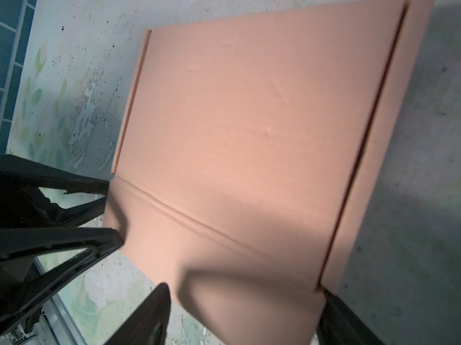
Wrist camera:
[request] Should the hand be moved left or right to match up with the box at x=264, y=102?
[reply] Right, judging by the image.
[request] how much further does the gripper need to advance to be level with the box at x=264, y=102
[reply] I'd say 3.0 centimeters.
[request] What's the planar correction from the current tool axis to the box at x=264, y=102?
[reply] It's 1.3 centimeters right and 7.7 centimeters up in the gripper's frame.
